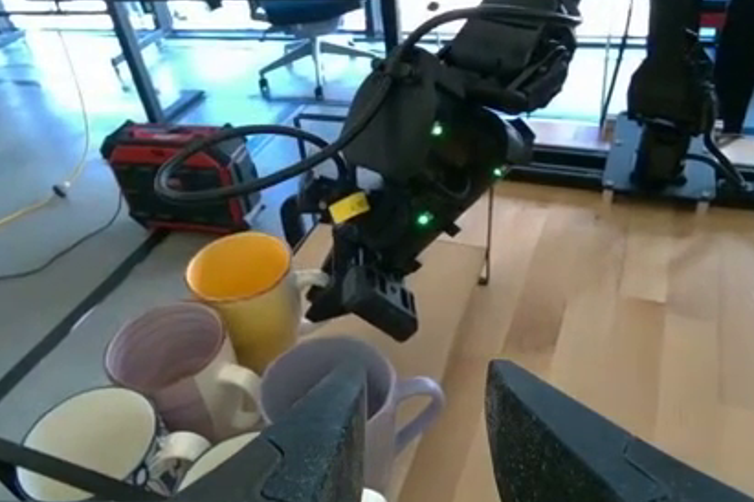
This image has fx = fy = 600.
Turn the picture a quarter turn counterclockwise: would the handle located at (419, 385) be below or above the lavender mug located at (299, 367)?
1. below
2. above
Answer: 2. above
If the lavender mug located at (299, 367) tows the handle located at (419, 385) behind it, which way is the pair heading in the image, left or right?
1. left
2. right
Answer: 1. left
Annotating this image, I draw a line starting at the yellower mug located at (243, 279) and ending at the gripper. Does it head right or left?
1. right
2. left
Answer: 1. right
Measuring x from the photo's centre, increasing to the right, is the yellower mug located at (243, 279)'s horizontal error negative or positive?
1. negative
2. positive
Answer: 1. negative
